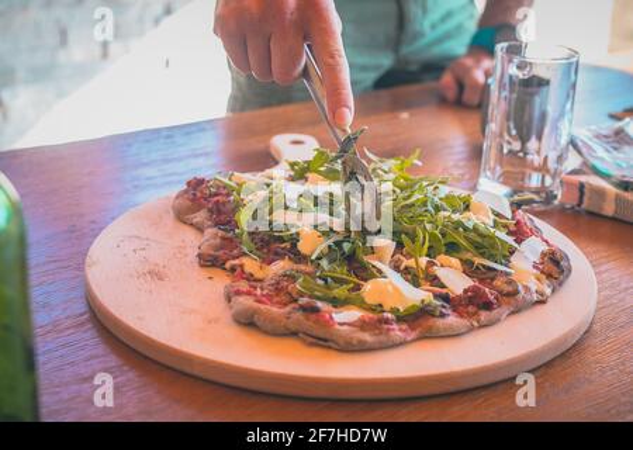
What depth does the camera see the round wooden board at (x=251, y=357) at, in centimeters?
83.3 centimeters
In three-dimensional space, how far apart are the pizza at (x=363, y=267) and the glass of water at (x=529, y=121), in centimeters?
27.1 centimeters
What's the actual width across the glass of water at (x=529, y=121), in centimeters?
6.7 centimeters
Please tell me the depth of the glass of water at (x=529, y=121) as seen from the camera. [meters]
1.138 meters
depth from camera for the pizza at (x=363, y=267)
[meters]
0.934 meters
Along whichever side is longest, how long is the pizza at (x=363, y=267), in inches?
10.3 inches
